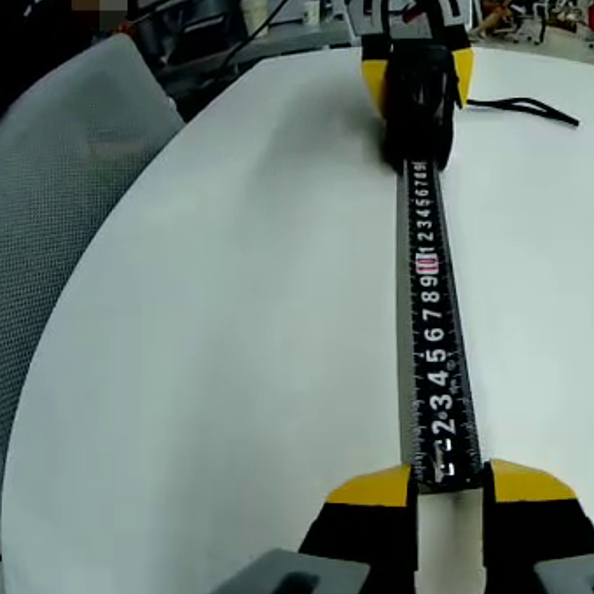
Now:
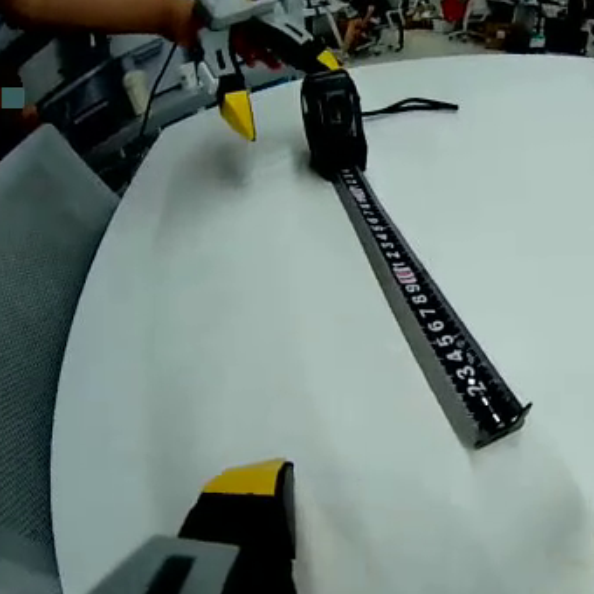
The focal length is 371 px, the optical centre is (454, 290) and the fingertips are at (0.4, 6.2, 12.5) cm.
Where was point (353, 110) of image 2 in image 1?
[443, 93]
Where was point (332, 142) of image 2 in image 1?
[411, 124]
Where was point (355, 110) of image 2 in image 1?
[446, 94]
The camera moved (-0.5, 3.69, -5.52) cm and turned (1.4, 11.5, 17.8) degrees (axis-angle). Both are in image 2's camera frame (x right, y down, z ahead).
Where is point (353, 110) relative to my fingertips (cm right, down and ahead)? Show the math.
Match in image 1: (443, 93)
Lens distortion: too large to triangulate
Estimated depth ≈ 26.9 cm
Right of the camera ≈ -8.2 cm
Down from the camera ≈ -14.7 cm
Offset = (right, down, depth) − fingertips = (-8.2, -14.7, 26.9) − (0.4, 6.2, 12.5) = (-8.6, -20.9, 14.4) cm
Between the fingers? no
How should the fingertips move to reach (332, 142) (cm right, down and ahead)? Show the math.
Match in image 1: (411, 124)
Lens distortion: too large to triangulate
Estimated depth ≈ 27.4 cm
Right of the camera ≈ -9.9 cm
Down from the camera ≈ -12.1 cm
Offset = (right, down, depth) − fingertips = (-9.9, -12.1, 27.4) − (0.4, 6.2, 12.5) = (-10.3, -18.3, 14.9) cm
Between the fingers? no
